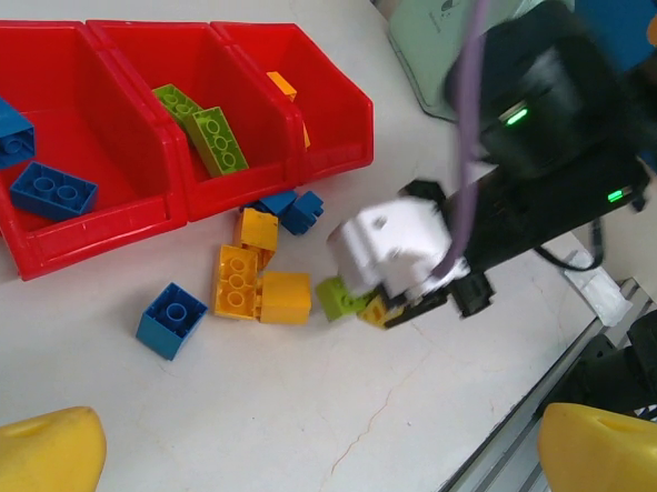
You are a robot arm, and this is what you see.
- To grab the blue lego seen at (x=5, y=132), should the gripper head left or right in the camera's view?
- left
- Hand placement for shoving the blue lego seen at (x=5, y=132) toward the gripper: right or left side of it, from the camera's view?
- left
